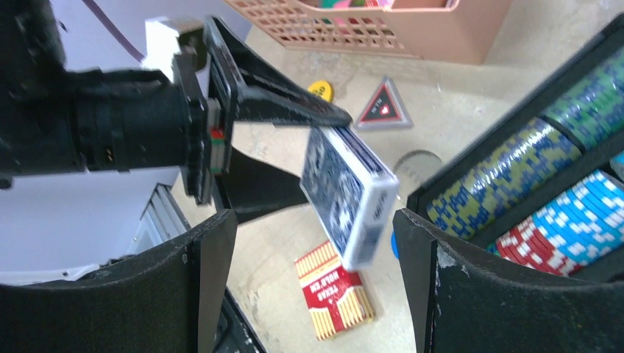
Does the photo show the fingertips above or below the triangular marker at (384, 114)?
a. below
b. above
a

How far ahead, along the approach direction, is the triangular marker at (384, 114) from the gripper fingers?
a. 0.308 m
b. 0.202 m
b

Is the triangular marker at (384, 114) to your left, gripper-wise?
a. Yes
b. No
b

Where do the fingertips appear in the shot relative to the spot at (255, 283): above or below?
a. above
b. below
a

